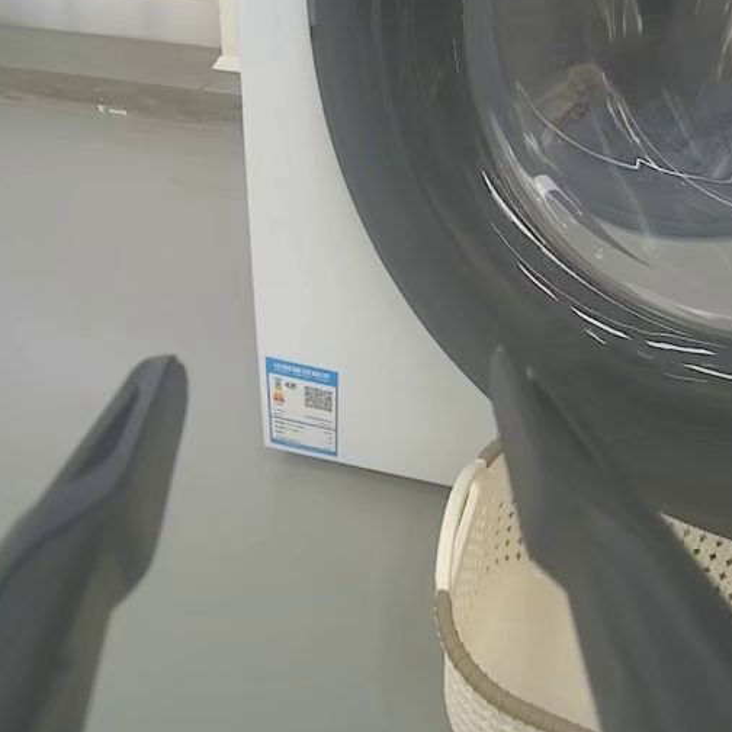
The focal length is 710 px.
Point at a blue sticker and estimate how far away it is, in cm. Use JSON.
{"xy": [301, 407], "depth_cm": 64.9}
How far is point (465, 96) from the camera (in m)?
0.447
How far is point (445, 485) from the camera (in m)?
0.679
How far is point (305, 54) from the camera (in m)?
0.458
